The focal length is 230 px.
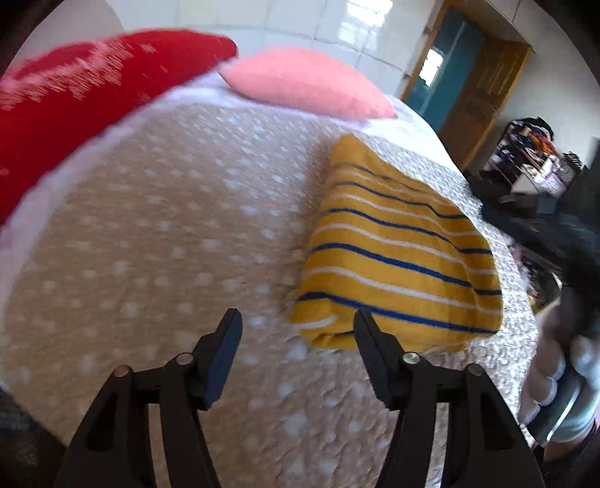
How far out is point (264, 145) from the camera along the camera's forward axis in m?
0.342

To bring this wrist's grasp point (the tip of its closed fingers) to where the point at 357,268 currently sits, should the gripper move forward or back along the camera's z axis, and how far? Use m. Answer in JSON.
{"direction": "forward", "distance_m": 0.026}

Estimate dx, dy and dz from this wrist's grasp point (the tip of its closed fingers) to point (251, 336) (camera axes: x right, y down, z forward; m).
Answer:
(-0.035, 0.030, 0.036)

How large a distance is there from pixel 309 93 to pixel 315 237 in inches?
16.11

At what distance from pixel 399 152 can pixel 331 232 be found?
42.9 centimetres

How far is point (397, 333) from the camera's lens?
0.507 feet

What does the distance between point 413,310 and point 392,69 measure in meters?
2.202

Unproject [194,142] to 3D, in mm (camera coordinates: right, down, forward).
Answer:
(-162, -172, 307)

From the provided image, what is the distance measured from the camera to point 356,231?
0.174 meters

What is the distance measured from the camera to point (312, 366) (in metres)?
0.162

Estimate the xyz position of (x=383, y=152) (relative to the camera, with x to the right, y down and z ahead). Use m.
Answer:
(0.185, -0.216, 0.441)

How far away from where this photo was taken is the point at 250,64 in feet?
1.194

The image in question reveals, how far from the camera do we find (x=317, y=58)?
400 mm

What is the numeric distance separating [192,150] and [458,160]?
2785 mm

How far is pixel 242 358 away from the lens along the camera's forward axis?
0.155 m

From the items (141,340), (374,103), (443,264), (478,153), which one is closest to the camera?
(141,340)

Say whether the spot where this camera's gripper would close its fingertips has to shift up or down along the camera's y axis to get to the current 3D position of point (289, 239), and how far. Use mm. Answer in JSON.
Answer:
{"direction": "up", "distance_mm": 48}

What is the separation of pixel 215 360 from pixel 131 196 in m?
0.241

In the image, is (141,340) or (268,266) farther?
(268,266)

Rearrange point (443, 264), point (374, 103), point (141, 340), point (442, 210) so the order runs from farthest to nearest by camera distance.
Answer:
1. point (374, 103)
2. point (442, 210)
3. point (443, 264)
4. point (141, 340)

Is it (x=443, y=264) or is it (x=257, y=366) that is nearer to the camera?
(x=257, y=366)

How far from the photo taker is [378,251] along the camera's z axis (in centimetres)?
16.8

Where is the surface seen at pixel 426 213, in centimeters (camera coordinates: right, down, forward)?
(13.7, -4.2, 21.6)

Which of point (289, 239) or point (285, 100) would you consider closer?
point (289, 239)

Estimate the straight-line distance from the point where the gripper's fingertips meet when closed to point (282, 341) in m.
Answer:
0.054

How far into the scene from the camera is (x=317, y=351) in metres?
0.170

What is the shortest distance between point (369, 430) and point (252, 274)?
168mm
